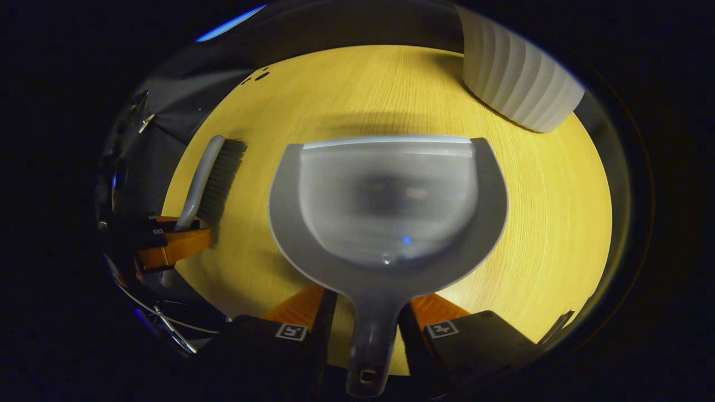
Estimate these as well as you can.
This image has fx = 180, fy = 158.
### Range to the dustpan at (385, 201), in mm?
165 mm

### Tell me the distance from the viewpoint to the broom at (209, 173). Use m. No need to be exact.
0.19 m

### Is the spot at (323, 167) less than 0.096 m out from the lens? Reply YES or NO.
NO

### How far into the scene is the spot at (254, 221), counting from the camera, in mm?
198 mm

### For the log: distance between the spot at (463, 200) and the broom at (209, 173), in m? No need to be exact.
0.32 m

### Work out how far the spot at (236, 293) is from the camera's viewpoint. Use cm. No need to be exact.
18 cm

